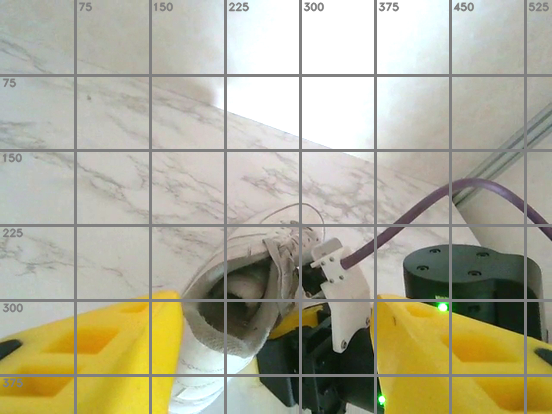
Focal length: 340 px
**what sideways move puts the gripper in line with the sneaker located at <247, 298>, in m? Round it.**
0.03 metres to the left

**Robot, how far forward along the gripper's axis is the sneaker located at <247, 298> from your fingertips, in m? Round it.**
around 0.14 metres

